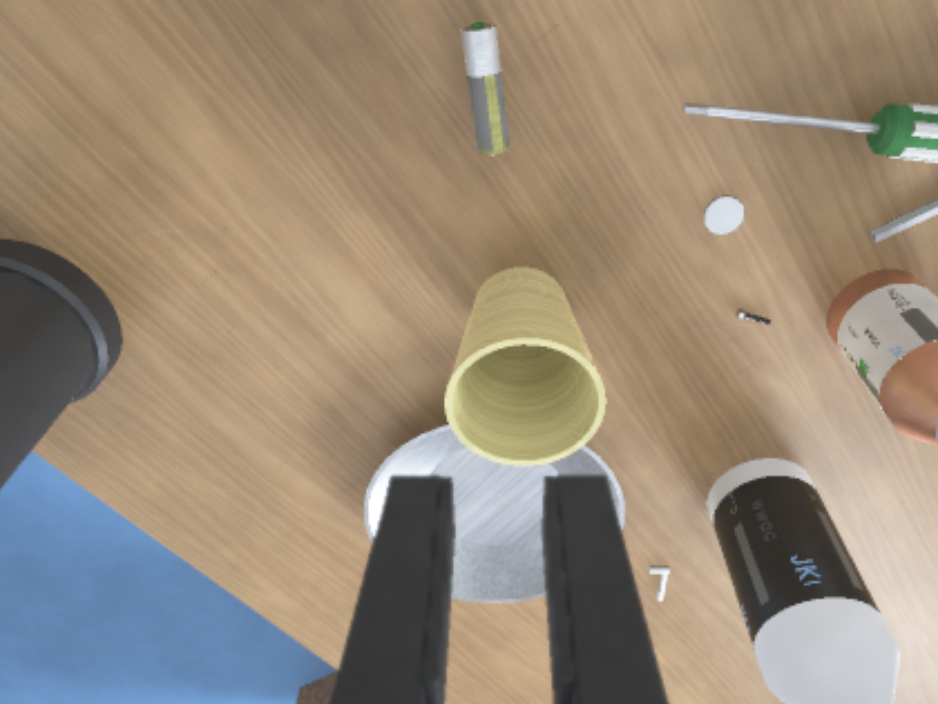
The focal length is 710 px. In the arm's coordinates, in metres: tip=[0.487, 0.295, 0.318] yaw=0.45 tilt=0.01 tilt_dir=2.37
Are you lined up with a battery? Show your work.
Battery: pixel (485, 88)
Where the gripper would land: (498, 76)
Error right in the image ≈ -0.005 m
Error up in the image ≈ -0.004 m
Image right, in the arm's axes = (cos(yaw), sin(yaw)) = (cos(0.45), sin(0.45)) = (0.900, 0.435)
Image up, in the arm's axes = (-sin(yaw), cos(yaw)) = (-0.435, 0.900)
Move = error right · image right + error up · image up = -0.005 · (0.900, 0.435) + (-0.004) · (-0.435, 0.900) = (-0.003, -0.006) m
Target = tip + move = (0.487, 0.295) + (-0.003, -0.006) = (0.484, 0.289) m
Distance to move = √((-0.003)² + (-0.006)²) = 0.007 m
Lined up (within 0.02 m)? 0.007 < 0.02, so yes
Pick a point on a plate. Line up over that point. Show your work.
Plate: pixel (487, 512)
Where the gripper would land: (498, 76)
Error right in the image ≈ -0.006 m
Error up in the image ≈ -0.261 m
Image right, in the arm's axes = (cos(yaw), sin(yaw)) = (cos(0.45), sin(0.45)) = (0.900, 0.435)
Image up, in the arm's axes = (-sin(yaw), cos(yaw)) = (-0.435, 0.900)
Move = error right · image right + error up · image up = -0.006 · (0.900, 0.435) + (-0.261) · (-0.435, 0.900) = (0.108, -0.238) m
Target = tip + move = (0.487, 0.295) + (0.108, -0.238) = (0.595, 0.057) m
Distance to move = √(0.108² + (-0.238)²) = 0.261 m
Lined up before moving (within 0.02 m)? 0.261 ≥ 0.02, so no
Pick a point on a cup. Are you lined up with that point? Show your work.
Cup: pixel (523, 381)
Where the gripper would land: (498, 76)
Error right in the image ≈ 0.012 m
Error up in the image ≈ -0.140 m
Image right, in the arm's axes = (cos(yaw), sin(yaw)) = (cos(0.45), sin(0.45)) = (0.900, 0.435)
Image up, in the arm's axes = (-sin(yaw), cos(yaw)) = (-0.435, 0.900)
Move = error right · image right + error up · image up = 0.012 · (0.900, 0.435) + (-0.140) · (-0.435, 0.900) = (0.072, -0.121) m
Target = tip + move = (0.487, 0.295) + (0.072, -0.121) = (0.559, 0.174) m
Distance to move = √(0.072² + (-0.121)²) = 0.141 m
Lined up (within 0.02 m)? 0.141 ≥ 0.02, so no
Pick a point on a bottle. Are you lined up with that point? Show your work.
Bottle: pixel (930, 372)
Where the gripper would land: (498, 76)
Error right in the image ≈ 0.179 m
Error up in the image ≈ -0.102 m
Image right, in the arm's axes = (cos(yaw), sin(yaw)) = (cos(0.45), sin(0.45)) = (0.900, 0.435)
Image up, in the arm's axes = (-sin(yaw), cos(yaw)) = (-0.435, 0.900)
Move = error right · image right + error up · image up = 0.179 · (0.900, 0.435) + (-0.102) · (-0.435, 0.900) = (0.205, -0.014) m
Target = tip + move = (0.487, 0.295) + (0.205, -0.014) = (0.692, 0.281) m
Distance to move = √(0.205² + (-0.014)²) = 0.205 m
Lined up (within 0.02 m)? 0.205 ≥ 0.02, so no
